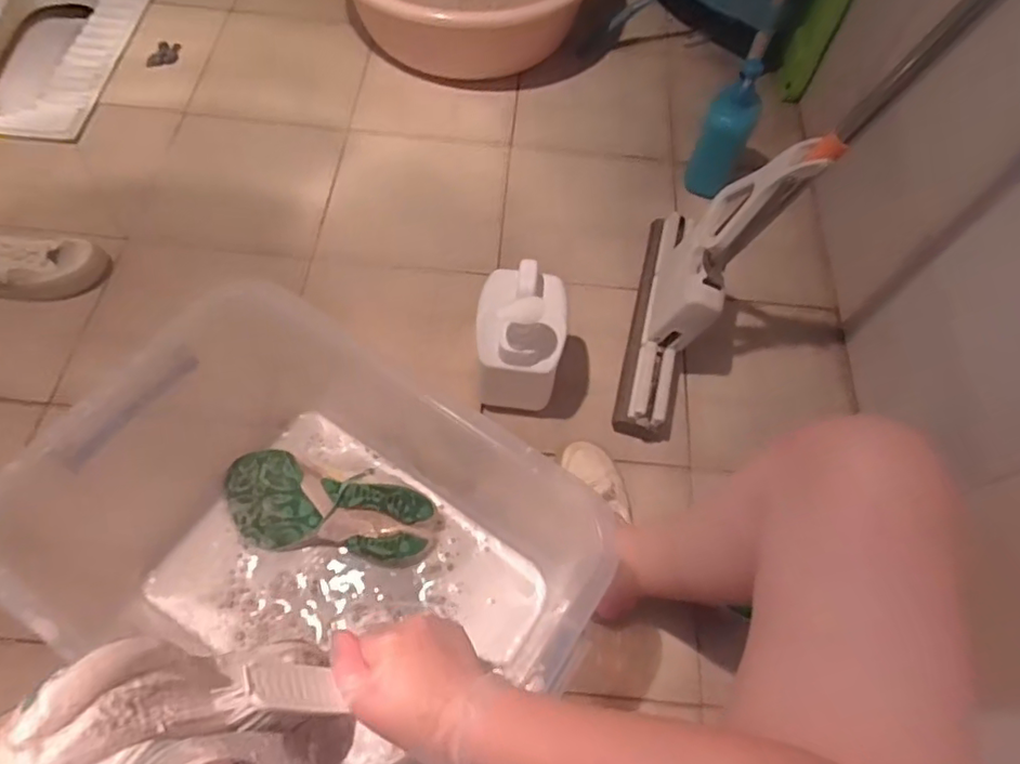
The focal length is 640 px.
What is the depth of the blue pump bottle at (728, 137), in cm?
106.9
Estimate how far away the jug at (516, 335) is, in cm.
88.7
